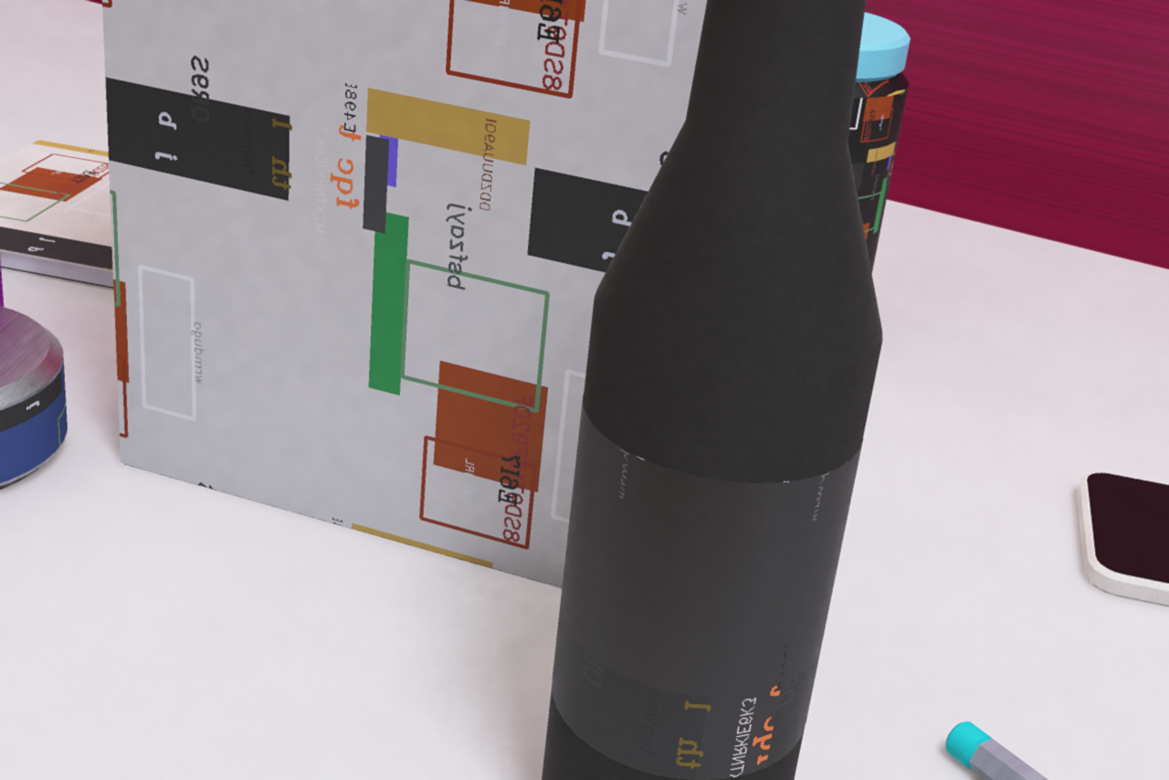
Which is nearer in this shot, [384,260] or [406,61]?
[406,61]

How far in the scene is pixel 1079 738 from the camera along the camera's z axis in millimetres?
435

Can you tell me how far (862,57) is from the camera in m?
0.61

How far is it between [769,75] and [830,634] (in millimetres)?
225

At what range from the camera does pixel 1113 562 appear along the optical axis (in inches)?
19.87

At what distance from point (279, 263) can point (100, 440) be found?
0.11 metres

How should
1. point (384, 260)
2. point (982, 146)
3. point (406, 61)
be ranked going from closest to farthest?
point (406, 61) → point (384, 260) → point (982, 146)

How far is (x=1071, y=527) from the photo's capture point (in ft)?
1.77

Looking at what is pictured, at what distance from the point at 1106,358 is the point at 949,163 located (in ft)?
1.12

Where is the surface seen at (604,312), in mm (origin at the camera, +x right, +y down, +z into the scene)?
(4, -15, 316)

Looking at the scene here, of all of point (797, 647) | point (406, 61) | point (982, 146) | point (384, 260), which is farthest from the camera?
point (982, 146)

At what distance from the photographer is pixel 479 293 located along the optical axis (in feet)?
1.45

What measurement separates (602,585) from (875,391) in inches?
12.23

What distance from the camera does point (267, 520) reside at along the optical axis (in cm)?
49.3

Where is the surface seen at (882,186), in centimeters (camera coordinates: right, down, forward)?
(12.2, -8.3, 64.5)

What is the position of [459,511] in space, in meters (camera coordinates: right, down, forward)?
(-0.038, 0.037, 0.476)

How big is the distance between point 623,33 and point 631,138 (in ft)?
0.09

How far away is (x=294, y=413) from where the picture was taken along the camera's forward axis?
482 mm

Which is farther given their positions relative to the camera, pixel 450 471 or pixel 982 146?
pixel 982 146

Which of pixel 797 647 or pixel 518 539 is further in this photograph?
pixel 518 539

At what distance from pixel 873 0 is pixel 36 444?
645 mm

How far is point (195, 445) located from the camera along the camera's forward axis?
50.0 cm

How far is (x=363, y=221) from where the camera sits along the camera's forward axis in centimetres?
44.6
